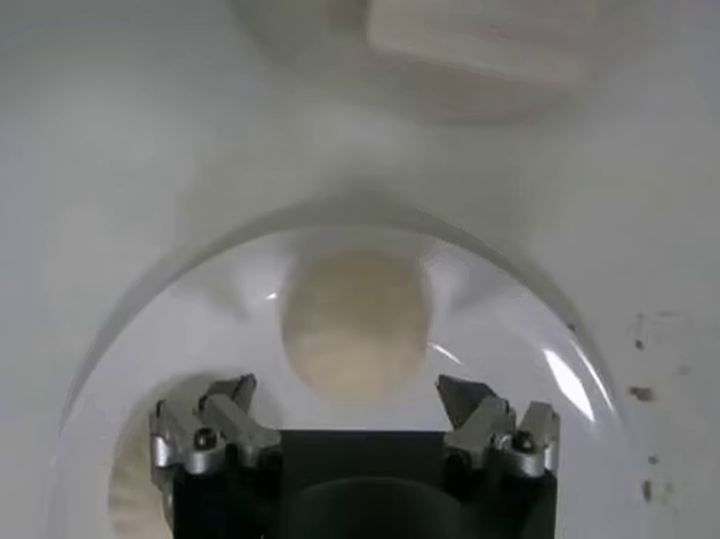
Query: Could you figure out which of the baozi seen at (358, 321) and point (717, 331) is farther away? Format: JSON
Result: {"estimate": "point (717, 331)"}
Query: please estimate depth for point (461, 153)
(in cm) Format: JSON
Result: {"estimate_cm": 30.6}
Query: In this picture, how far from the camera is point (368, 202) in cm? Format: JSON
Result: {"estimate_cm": 29.5}
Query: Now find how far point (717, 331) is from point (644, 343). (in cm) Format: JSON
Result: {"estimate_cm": 4.8}
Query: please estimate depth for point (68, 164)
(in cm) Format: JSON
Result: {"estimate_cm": 27.6}
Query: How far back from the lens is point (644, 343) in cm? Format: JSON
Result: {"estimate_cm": 30.5}
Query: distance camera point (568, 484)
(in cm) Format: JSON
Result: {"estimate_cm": 27.9}
